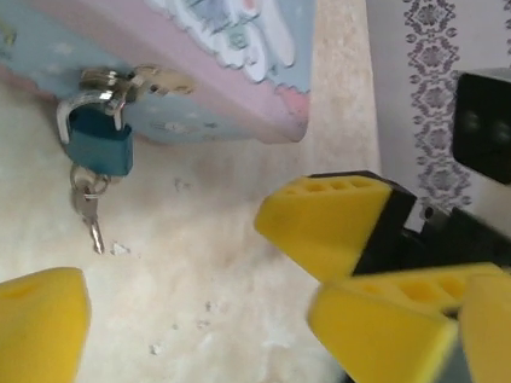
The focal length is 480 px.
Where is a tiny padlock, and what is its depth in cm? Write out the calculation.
Pixel: (98, 139)
Edge pixels: (59, 134), (132, 134)
Apparent size = 132 - 59 = 73 px
Physical size ~ 2.8 cm
Depth = focal length * physical size / apparent size = 480 * 2.8 / 73 = 18.4 cm
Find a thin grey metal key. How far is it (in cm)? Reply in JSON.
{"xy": [87, 202], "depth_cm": 19.1}
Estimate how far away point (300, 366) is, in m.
0.36
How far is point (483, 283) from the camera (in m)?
0.09
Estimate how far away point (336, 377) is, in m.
0.43
